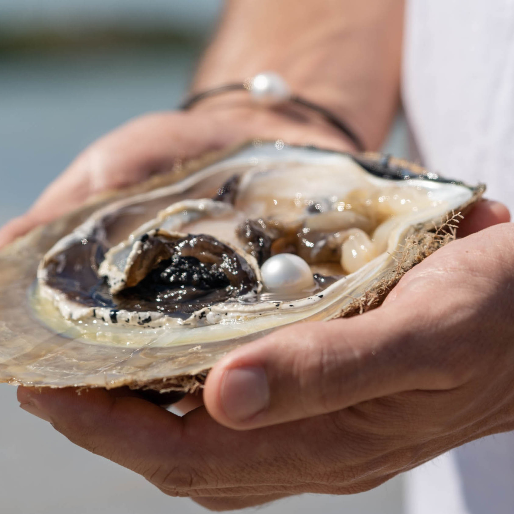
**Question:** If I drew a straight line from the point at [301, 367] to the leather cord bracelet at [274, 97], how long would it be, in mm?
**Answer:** 181 millimeters

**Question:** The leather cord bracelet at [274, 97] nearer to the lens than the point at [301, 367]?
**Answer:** no

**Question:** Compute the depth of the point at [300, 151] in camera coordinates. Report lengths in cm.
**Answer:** 26.6 centimeters

